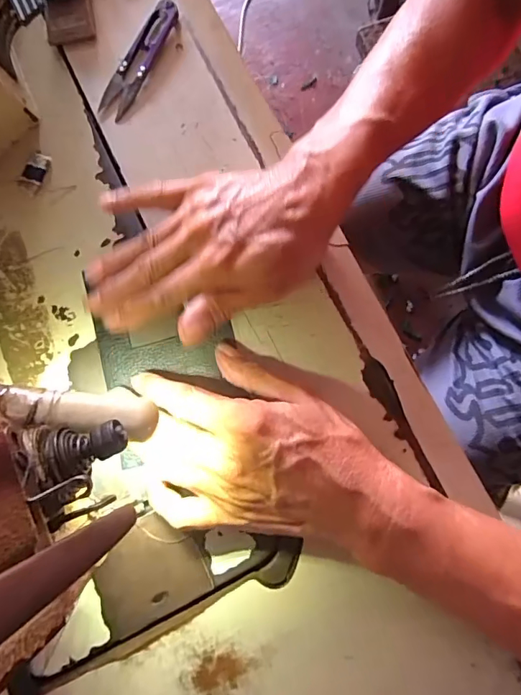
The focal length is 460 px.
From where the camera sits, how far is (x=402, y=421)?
29.9cm

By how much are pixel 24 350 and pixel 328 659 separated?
0.864 ft

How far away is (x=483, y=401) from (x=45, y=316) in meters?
0.398

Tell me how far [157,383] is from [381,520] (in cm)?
14.2

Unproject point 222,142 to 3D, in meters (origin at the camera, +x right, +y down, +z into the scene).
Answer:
(-0.028, -0.152, 0.314)

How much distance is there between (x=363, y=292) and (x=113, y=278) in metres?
0.174

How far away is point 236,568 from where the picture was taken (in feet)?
0.967

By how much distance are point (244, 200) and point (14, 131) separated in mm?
191

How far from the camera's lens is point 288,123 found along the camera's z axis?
108.7 centimetres

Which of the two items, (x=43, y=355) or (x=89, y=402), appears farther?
(x=43, y=355)

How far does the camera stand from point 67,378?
308 mm

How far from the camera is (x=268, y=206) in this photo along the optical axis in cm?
25.9

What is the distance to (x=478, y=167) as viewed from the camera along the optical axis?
435 mm

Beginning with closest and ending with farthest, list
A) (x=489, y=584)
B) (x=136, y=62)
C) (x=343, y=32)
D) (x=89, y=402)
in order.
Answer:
(x=89, y=402) → (x=489, y=584) → (x=136, y=62) → (x=343, y=32)

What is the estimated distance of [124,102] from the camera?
314mm

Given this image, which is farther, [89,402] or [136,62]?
[136,62]

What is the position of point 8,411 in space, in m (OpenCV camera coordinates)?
(-0.101, 0.023, 0.188)

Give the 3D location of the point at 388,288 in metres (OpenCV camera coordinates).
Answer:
(0.300, -0.153, 1.072)

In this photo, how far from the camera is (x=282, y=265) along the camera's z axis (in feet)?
0.847

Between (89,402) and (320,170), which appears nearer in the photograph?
(89,402)

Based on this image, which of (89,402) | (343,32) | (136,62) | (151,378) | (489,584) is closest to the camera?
(89,402)

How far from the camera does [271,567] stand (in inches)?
11.61

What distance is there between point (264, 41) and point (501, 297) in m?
1.048
